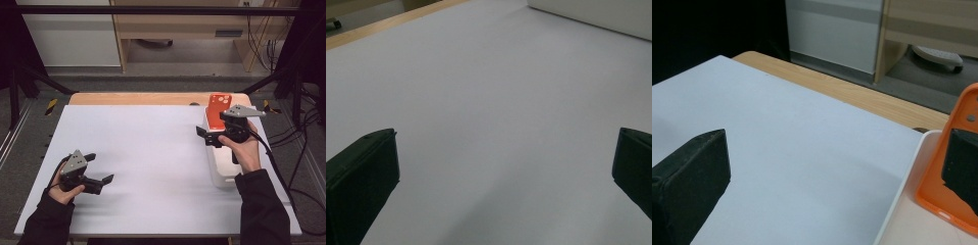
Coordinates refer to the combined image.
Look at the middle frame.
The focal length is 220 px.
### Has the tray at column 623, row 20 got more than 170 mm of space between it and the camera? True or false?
true

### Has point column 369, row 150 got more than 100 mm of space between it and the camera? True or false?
false

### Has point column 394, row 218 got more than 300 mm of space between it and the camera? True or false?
false

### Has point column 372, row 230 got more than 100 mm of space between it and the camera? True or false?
true

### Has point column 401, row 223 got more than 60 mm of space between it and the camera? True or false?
true

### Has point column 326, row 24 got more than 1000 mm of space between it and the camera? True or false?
true

